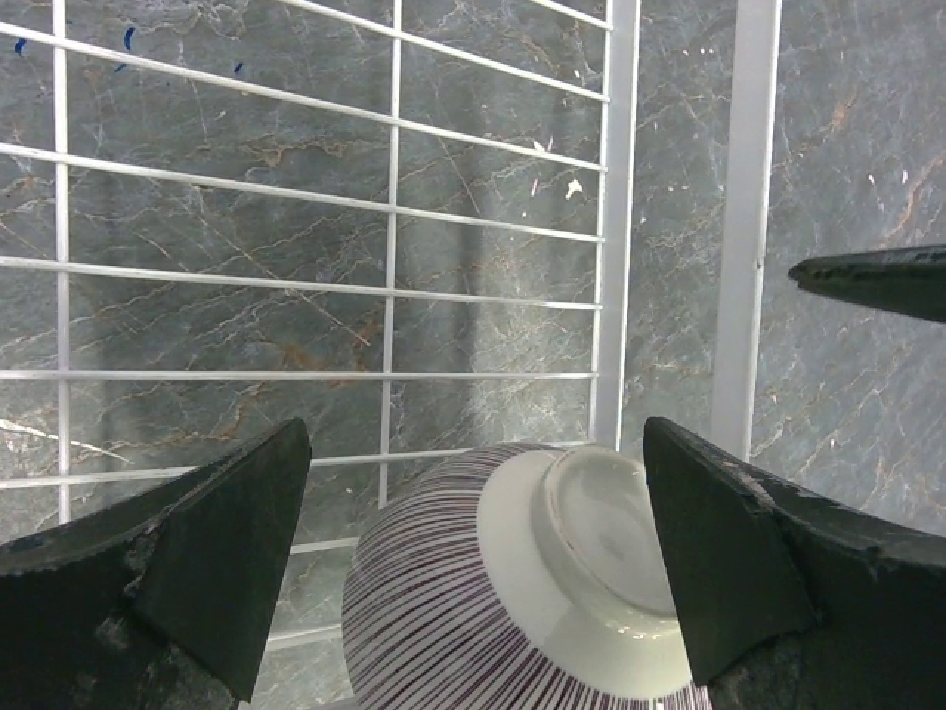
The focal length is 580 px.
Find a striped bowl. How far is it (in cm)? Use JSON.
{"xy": [507, 587], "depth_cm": 11.7}
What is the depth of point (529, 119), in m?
0.25
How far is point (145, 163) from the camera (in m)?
0.18
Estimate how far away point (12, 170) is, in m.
0.17
